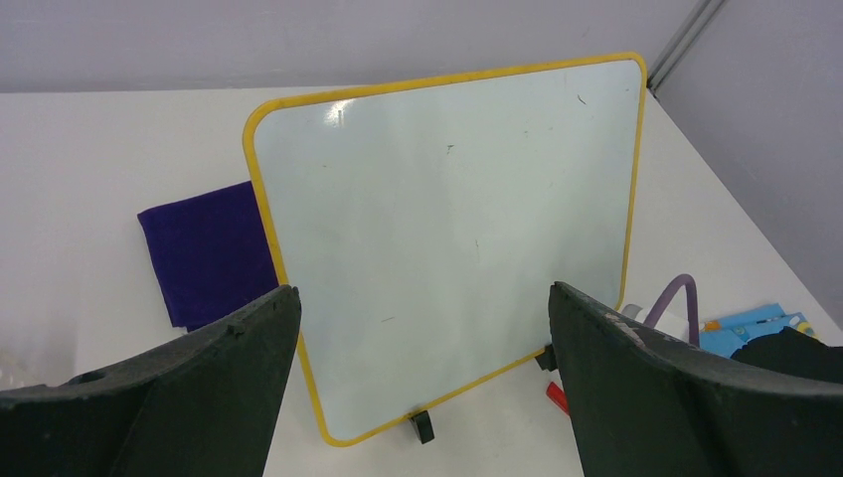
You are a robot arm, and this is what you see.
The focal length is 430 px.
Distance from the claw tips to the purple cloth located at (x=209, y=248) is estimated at 37.7 cm.
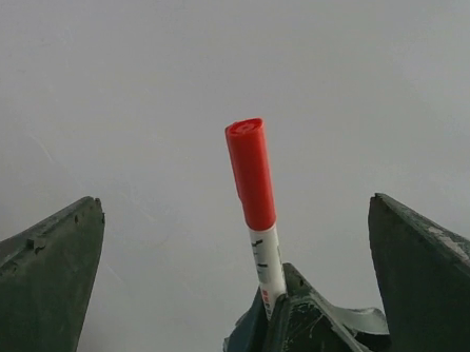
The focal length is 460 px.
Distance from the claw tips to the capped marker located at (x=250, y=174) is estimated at 1.2 cm.
